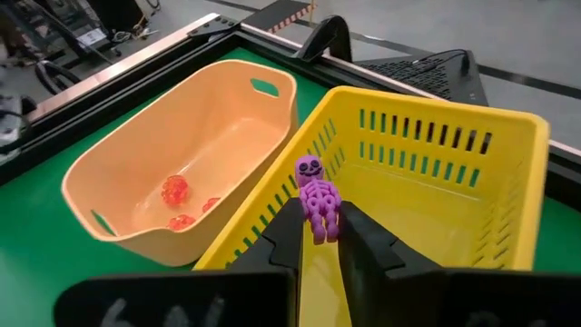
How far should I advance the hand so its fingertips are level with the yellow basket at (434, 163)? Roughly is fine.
0.07 m or so.
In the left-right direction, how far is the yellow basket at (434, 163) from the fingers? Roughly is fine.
0.08 m to the right or so.
